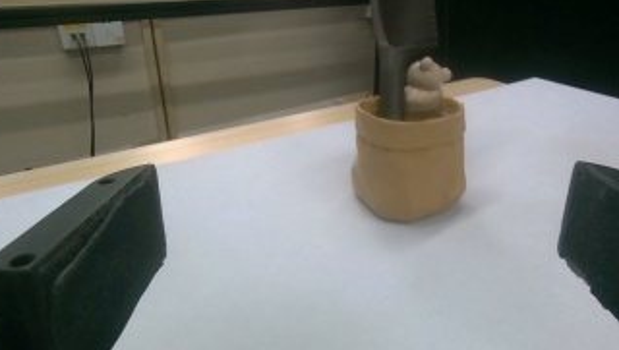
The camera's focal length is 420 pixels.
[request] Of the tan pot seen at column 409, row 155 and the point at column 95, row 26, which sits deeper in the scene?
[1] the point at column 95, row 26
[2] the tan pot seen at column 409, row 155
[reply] [1] the point at column 95, row 26
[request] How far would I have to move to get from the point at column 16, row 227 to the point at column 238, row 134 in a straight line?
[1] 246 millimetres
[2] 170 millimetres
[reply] [1] 246 millimetres
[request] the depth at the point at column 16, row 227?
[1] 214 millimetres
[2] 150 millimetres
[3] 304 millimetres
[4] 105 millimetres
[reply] [3] 304 millimetres
